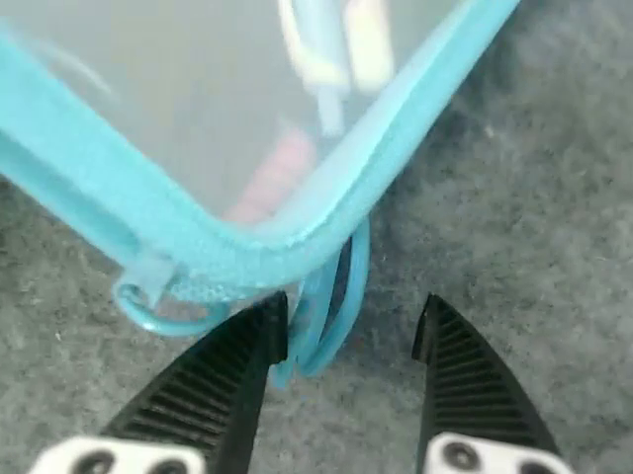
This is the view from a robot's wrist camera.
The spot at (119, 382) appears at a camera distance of 14.9 centimeters.
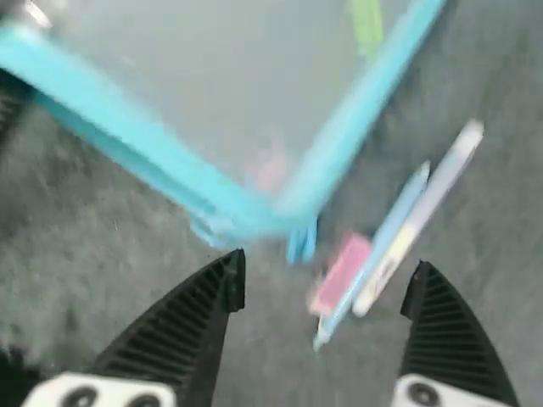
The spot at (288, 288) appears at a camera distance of 26.2 centimeters.
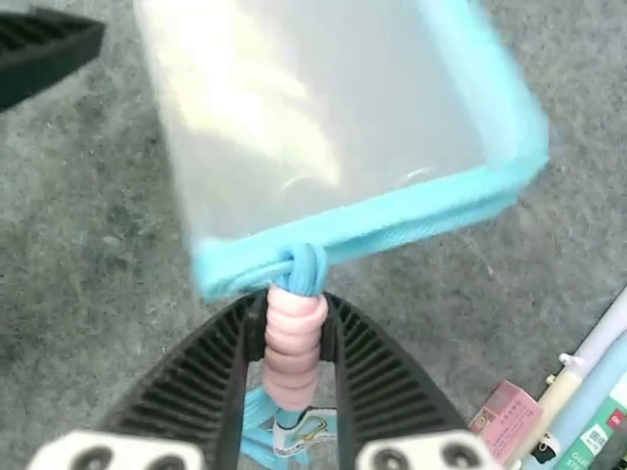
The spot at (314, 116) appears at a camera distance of 20.1 centimeters.
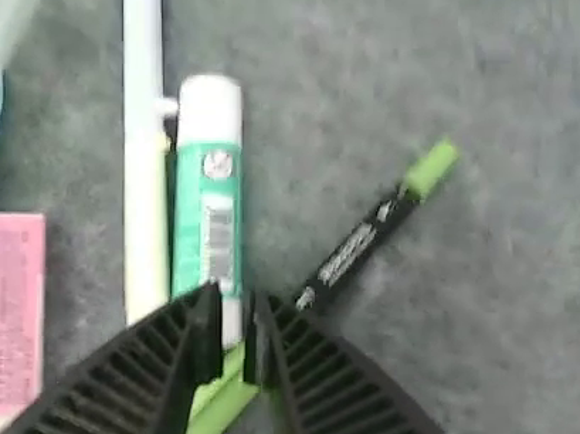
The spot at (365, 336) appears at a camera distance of 20.5 centimeters.
